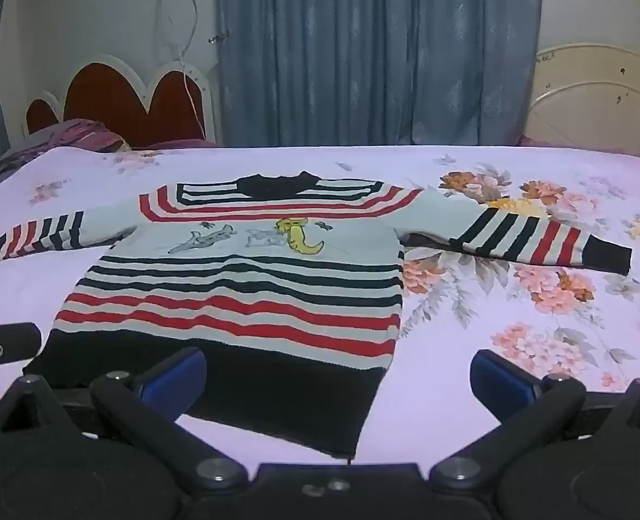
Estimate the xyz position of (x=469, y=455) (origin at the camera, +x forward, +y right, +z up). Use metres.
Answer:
(0.059, 0.024, -0.033)

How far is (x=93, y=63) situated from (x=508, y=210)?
2.39m

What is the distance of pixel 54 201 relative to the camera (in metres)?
0.79

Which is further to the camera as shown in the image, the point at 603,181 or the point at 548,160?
the point at 548,160

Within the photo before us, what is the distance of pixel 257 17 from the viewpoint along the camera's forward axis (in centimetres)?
174.0

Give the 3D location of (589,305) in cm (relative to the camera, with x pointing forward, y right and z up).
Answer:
(41.4, 32.4, -5.6)

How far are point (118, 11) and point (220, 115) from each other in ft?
3.12

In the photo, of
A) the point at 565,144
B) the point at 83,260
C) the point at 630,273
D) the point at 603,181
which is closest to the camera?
the point at 630,273

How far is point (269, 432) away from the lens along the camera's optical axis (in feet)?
1.05

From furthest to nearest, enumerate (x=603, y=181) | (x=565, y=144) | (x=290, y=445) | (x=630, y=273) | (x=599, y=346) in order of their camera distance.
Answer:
(x=565, y=144) → (x=603, y=181) → (x=630, y=273) → (x=599, y=346) → (x=290, y=445)

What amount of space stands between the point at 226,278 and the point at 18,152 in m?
1.83

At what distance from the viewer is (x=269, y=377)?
37.6 cm

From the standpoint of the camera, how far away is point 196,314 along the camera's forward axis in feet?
1.51

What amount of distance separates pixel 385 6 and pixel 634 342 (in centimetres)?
179.1

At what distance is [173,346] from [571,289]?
480mm

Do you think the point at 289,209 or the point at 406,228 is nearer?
the point at 406,228

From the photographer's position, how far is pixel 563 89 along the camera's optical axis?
169.3 centimetres

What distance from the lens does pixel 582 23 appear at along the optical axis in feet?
4.94

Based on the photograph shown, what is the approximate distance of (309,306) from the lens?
46.2 cm

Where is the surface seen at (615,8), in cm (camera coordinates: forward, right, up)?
(142.1, 153.9, 134.2)

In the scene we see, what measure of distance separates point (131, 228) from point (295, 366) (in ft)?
1.44

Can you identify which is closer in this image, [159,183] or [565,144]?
[159,183]

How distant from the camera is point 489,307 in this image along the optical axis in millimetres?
441
